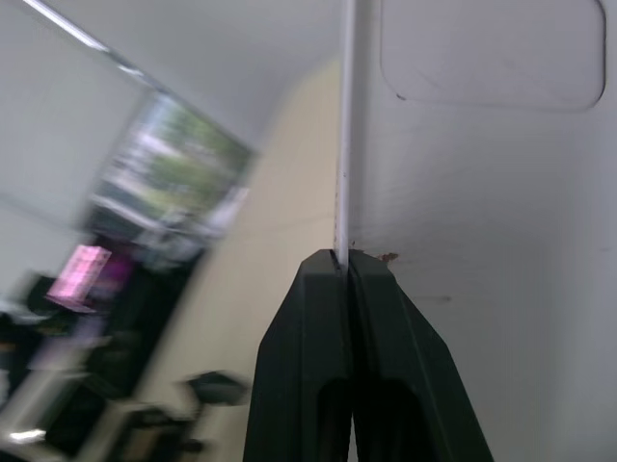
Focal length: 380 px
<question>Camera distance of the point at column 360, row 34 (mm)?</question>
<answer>106 millimeters.</answer>
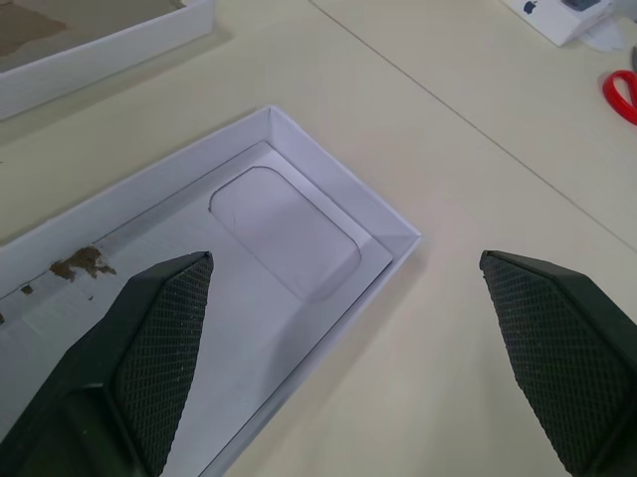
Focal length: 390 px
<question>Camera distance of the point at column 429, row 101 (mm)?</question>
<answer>289 millimeters.</answer>
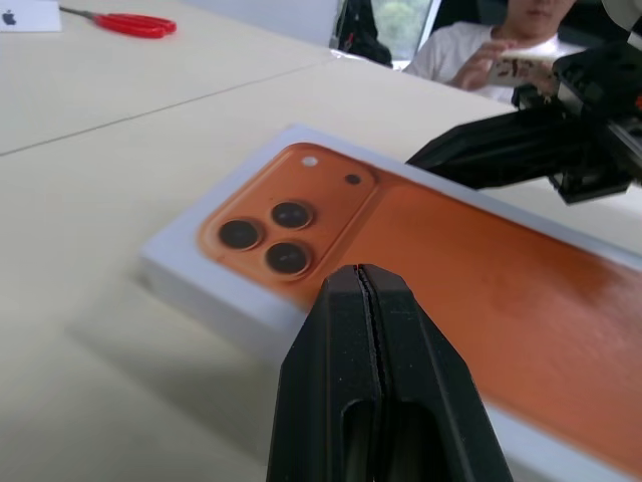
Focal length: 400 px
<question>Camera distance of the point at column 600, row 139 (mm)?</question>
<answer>154 millimeters.</answer>
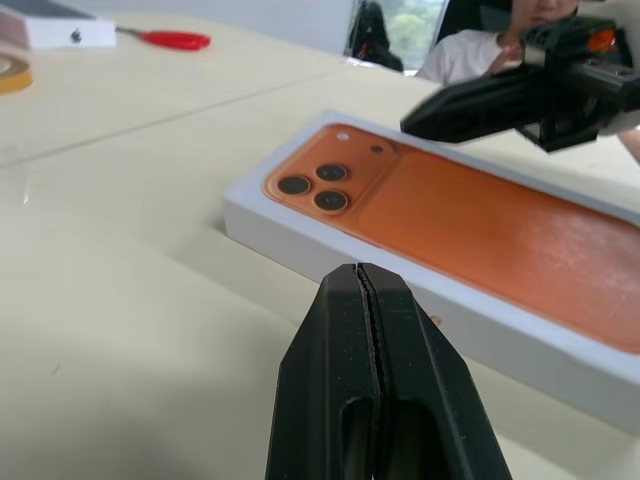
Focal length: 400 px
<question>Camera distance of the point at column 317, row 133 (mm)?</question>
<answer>210 millimeters.</answer>
